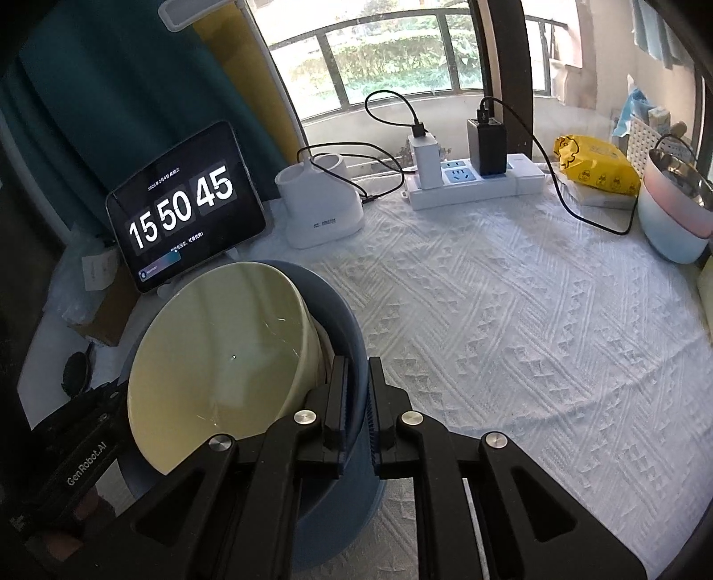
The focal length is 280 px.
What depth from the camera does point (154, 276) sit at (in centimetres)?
33.6

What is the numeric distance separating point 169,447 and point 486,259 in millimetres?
288

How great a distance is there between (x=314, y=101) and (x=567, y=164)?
5.719 feet

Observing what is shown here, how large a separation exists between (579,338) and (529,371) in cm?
5.8

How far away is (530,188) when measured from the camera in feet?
0.90

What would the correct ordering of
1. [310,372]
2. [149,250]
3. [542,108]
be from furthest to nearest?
[542,108], [149,250], [310,372]

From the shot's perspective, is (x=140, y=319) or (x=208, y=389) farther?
(x=140, y=319)

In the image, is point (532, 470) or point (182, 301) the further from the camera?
point (182, 301)

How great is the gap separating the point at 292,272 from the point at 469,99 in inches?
72.53

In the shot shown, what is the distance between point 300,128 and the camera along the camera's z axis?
33.9cm

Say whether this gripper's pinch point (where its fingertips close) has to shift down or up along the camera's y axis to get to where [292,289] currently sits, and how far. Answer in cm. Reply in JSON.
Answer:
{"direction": "up", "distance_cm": 3.7}

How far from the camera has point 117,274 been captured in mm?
314

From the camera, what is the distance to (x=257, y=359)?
158 millimetres

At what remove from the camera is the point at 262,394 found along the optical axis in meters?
0.15

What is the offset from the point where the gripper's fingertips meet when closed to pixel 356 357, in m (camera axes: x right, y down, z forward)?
(0.001, -0.009, -0.019)

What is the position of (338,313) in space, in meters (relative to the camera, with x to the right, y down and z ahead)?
(-0.007, 0.010, 0.128)

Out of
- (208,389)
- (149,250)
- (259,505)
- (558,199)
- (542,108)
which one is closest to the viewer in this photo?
(259,505)

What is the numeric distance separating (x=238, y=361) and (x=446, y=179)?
0.29 metres

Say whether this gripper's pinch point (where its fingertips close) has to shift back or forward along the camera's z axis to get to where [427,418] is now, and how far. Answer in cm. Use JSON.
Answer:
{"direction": "back", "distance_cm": 5.4}

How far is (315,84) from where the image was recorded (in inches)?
54.74

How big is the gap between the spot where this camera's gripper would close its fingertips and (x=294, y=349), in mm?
40

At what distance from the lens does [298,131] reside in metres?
0.33

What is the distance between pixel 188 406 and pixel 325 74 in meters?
1.88

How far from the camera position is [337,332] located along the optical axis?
125 millimetres

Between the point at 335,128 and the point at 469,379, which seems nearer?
the point at 469,379

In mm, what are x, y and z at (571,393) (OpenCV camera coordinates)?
(161, 75, 143)

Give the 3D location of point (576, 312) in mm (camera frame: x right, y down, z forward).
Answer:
(193, 18, 178)
